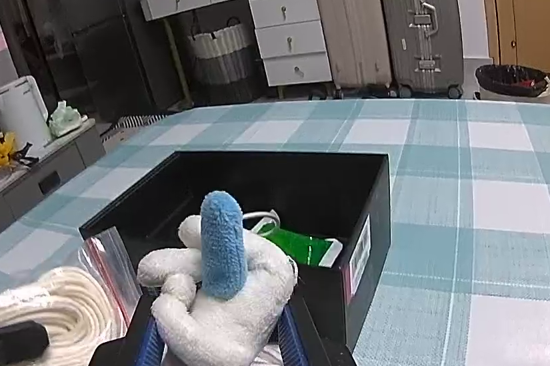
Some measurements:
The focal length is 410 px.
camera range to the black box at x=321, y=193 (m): 0.290
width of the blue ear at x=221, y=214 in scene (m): 0.011
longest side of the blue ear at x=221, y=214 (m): 0.030
